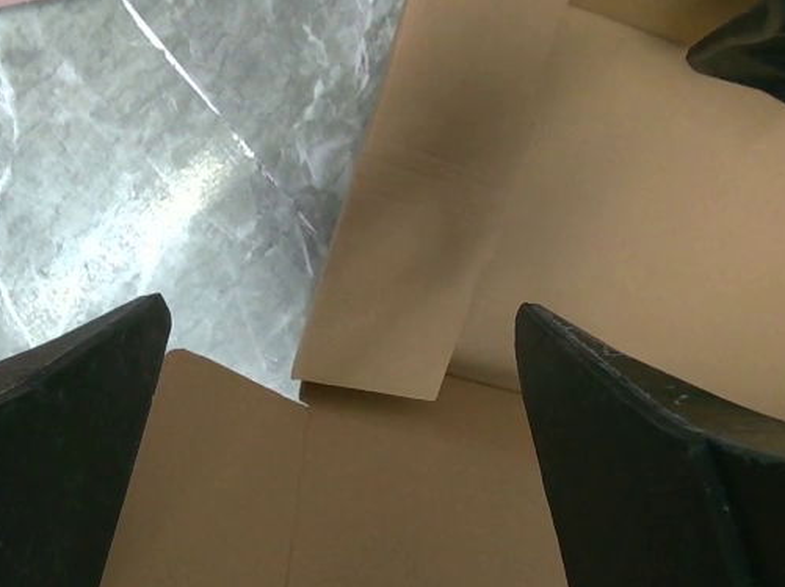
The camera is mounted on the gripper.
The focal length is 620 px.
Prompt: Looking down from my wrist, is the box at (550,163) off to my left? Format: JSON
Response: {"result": false}

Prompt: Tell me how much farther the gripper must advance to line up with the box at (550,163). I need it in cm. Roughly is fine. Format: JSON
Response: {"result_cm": 13}

